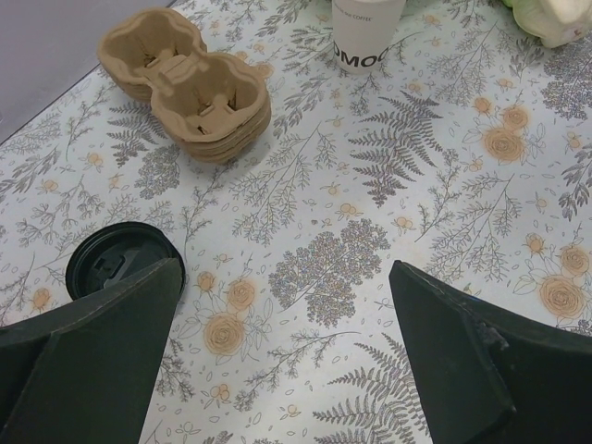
Query: How much further along its pointing direction must the tool tip go to reach the level of the cup near 364,23?
[1] 5.7 inches
[2] 12.2 inches
Result: 2
Query: Does the end effector need a leftward or rightward shift to align with the lid?
[1] right
[2] left
Result: 2
Query: Depth reading at the lid?
[1] 23.3 inches
[2] 4.7 inches
[3] 8.0 inches
[4] 13.7 inches
Result: 4
Query: Sideways adjustment for the cup near 364,23?
[1] right by 3.0 inches
[2] left by 3.0 inches
Result: 1
